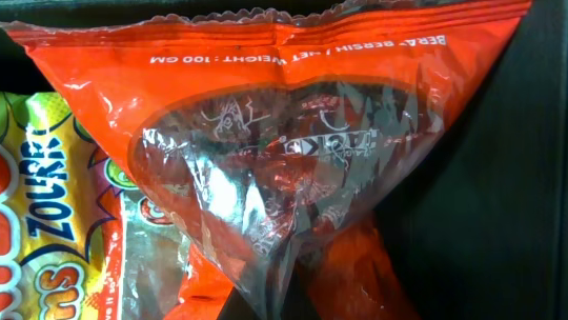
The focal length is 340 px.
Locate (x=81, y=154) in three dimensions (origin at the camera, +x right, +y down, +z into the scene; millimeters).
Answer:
(-76, -2, 124)

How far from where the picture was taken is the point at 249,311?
0.07 meters

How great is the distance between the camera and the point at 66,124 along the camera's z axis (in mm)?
119

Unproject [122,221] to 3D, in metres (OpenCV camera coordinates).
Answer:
(-0.065, 0.025, 0.134)

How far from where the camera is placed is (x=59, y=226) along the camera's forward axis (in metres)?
0.12

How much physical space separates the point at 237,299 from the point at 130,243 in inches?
3.15

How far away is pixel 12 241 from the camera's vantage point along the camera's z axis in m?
0.11

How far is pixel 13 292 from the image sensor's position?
0.371 ft

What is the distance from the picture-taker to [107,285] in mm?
127

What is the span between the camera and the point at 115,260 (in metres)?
0.13

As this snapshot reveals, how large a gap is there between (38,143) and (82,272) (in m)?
0.05

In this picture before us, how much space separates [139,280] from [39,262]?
0.04 metres

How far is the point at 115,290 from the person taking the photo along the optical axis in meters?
0.13

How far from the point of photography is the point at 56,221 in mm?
120

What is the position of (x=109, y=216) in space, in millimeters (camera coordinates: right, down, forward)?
(-70, 23, 133)

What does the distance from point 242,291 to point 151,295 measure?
7.5 cm

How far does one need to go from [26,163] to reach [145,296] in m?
0.07
